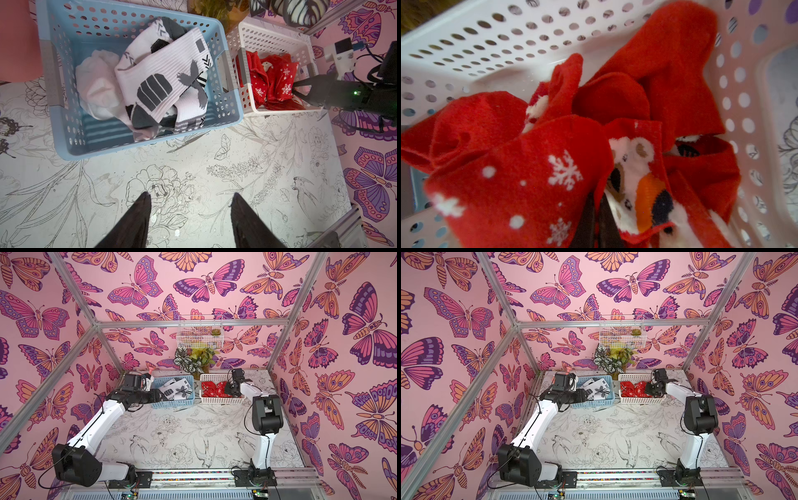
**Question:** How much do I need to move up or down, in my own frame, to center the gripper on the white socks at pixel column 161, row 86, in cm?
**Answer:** 3.4 cm up.

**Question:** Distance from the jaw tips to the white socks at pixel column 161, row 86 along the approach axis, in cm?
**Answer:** 16.5 cm.

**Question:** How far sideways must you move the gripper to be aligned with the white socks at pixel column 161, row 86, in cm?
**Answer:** 5.0 cm left.

